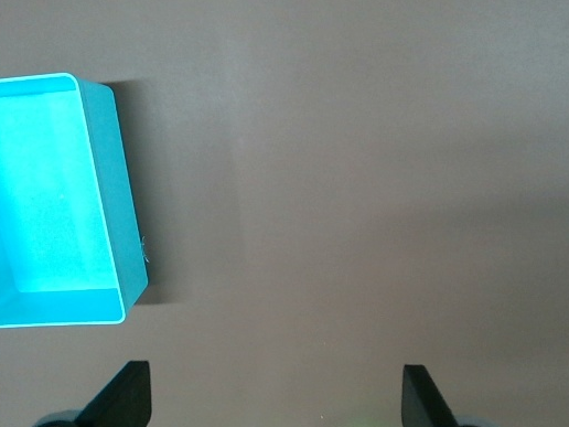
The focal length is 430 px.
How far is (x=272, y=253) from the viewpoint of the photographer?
2.109 feet

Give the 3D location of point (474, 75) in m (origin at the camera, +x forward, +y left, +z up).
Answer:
(0.556, -0.251, 0.182)

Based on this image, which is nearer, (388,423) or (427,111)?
(427,111)

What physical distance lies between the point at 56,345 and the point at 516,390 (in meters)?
0.758

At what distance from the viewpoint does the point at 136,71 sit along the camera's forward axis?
23.76 inches

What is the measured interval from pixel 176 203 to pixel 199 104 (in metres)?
0.148

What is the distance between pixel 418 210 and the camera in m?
0.605

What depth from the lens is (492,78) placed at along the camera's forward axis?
55.5 cm

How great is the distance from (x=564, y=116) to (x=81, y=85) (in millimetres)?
619

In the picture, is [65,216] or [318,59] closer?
[318,59]

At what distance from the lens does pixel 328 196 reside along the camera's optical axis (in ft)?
2.017

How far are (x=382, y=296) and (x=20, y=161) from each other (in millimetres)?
579

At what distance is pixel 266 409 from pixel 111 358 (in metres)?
0.272

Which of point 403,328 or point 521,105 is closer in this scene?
point 521,105

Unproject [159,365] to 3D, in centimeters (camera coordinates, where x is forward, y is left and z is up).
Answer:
(71.0, 20.8, -25.3)

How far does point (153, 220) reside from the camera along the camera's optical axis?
65.2cm

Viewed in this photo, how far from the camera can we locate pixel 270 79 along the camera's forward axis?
58.6 centimetres

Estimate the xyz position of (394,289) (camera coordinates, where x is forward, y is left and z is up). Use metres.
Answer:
(0.636, -0.166, -0.115)

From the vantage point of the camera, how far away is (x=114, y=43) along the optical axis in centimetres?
59.8

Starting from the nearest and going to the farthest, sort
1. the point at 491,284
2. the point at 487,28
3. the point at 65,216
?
the point at 487,28, the point at 491,284, the point at 65,216

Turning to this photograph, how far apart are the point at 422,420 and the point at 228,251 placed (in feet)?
1.786

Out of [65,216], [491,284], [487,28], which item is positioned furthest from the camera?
[65,216]

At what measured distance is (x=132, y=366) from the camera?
0.145 m
